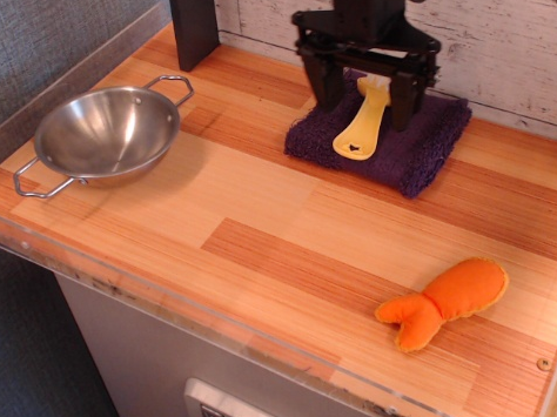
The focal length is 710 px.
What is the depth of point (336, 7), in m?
0.433
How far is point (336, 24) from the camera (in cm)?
44.2
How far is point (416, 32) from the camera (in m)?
0.442
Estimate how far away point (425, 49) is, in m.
0.428
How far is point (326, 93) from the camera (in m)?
0.488
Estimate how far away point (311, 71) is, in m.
0.476
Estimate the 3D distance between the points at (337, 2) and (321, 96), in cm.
7.7
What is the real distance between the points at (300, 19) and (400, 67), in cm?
7.4
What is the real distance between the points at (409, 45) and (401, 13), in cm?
3.7
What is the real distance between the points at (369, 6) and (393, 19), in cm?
3.5
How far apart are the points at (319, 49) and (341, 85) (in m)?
0.042
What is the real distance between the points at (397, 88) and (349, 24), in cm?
5.0
